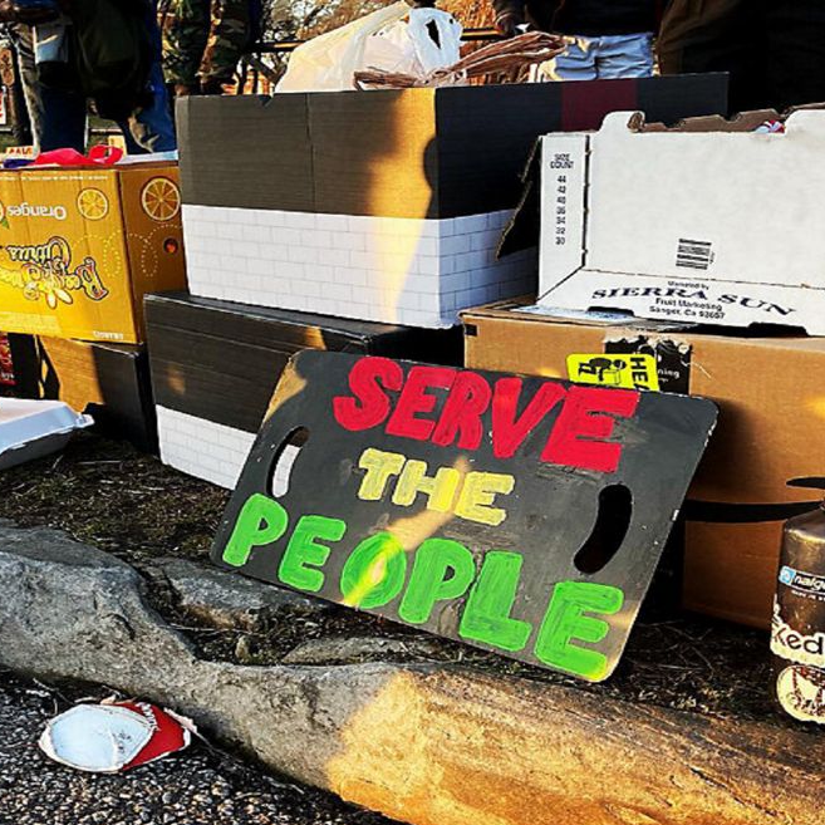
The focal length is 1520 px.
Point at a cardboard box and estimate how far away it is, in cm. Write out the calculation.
Position in the image: (381, 190)
Opposite edges: (187, 234), (723, 108)
Size in the image = sqrt((723 - 187)^2 + (234 - 108)^2) = 551 px
Physical size ≈ 53.0 cm
Distance = focal length * physical size / size in the image = 1520 * 53.0 / 551 = 146.2 cm
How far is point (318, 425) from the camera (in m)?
1.406
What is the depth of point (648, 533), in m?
1.189
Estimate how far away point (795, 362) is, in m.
1.176
